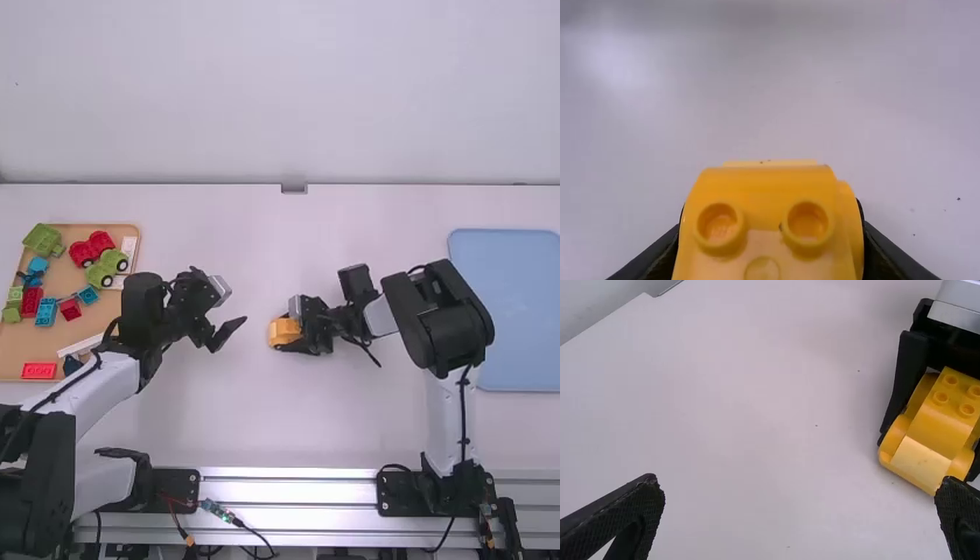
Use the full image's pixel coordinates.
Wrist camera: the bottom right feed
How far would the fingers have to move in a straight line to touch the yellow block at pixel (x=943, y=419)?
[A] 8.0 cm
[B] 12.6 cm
B
